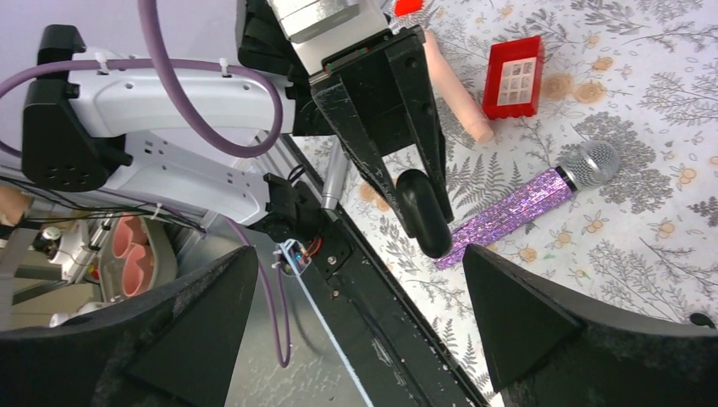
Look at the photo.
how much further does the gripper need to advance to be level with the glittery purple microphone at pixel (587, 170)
Counting only the direction the gripper points, the glittery purple microphone at pixel (587, 170) is ahead of the jaw tips by 19.5 centimeters.
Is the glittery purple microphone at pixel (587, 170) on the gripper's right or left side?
Aligning the TCP with the glittery purple microphone at pixel (587, 170) requires a shift to the right.
